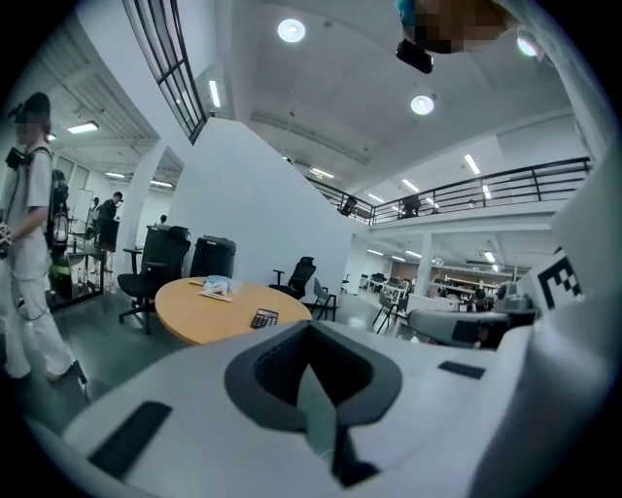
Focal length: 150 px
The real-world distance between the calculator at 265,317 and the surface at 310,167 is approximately 7399 mm.
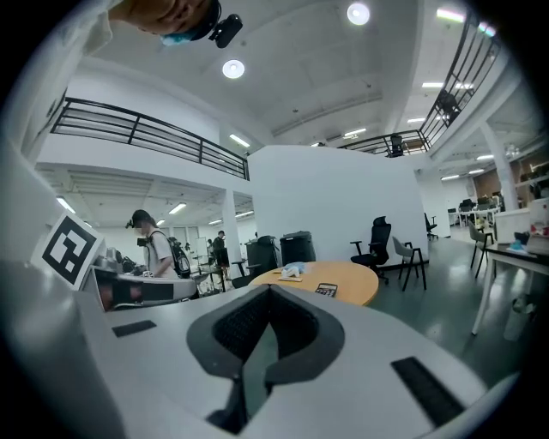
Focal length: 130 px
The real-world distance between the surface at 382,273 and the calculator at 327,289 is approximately 1953 mm.
